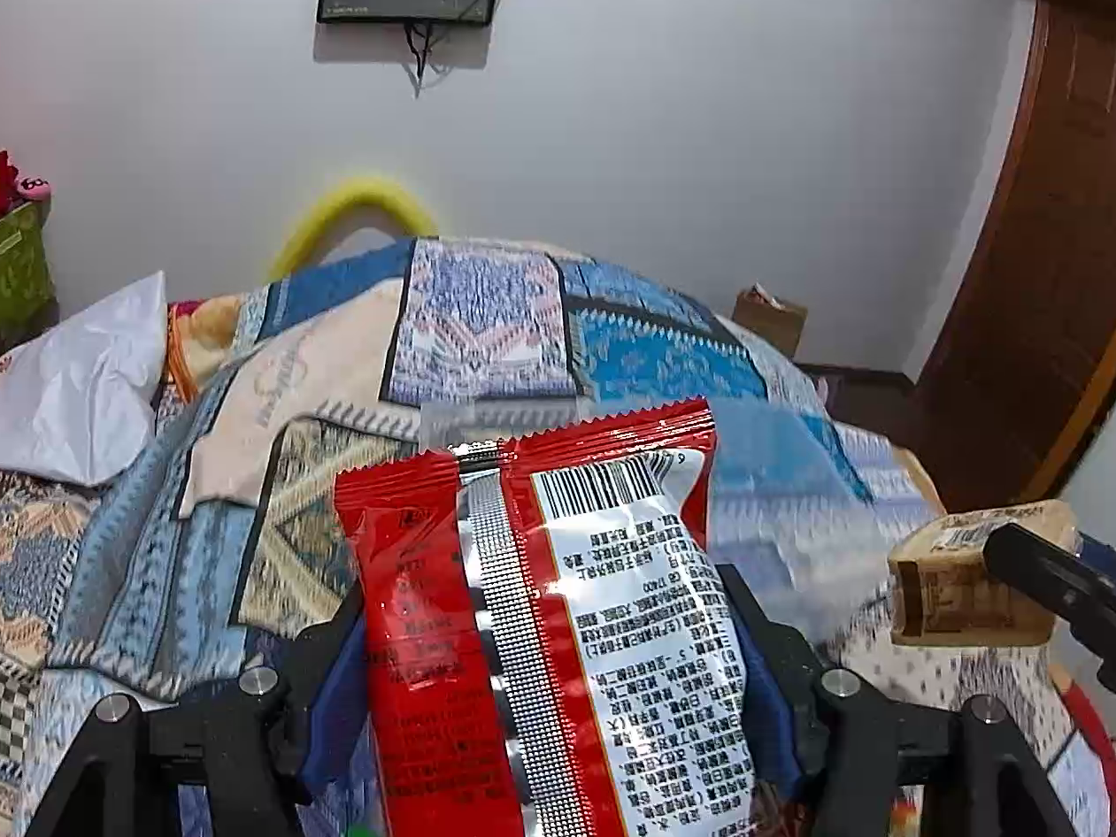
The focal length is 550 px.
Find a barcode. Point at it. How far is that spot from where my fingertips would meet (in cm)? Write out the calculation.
Where the fingertips would meet: pixel (551, 575), depth ~ 13.1 cm
Barcode: pixel (597, 487), depth ~ 10.5 cm
Forward = object depth - fingertip depth = 10.5 - 13.1 = -2.6 cm
Right of the fingertips ~ 0.9 cm
Down from the fingertips ~ -2.5 cm
Distance = sqrt(forward**2 + right**2 + down**2) = sqrt((-2.6)**2 + 0.9**2 + (-2.5)**2) = 3.7 cm
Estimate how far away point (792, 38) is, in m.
1.109
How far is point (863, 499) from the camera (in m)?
0.423
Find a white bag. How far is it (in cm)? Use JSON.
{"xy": [87, 403], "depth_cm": 54.5}
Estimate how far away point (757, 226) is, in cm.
147.9
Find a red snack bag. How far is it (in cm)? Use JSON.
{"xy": [558, 666], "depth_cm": 8.5}
